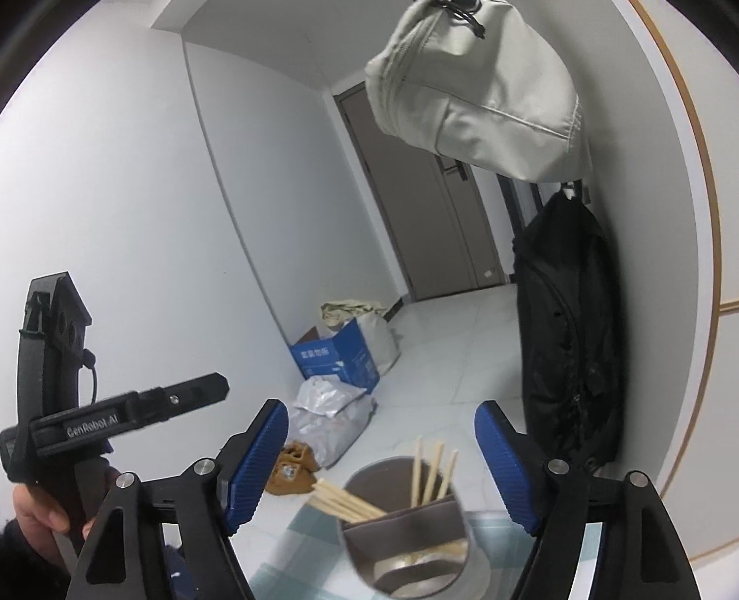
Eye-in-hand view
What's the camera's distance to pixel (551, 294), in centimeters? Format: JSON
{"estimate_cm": 30.0}
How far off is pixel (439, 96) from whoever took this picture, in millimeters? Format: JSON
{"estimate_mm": 238}
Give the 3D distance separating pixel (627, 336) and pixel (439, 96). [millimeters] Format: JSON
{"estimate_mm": 356}
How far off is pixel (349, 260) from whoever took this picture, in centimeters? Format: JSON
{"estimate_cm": 215.8}
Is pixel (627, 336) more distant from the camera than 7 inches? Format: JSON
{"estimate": true}
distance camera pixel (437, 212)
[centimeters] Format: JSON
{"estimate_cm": 234.5}
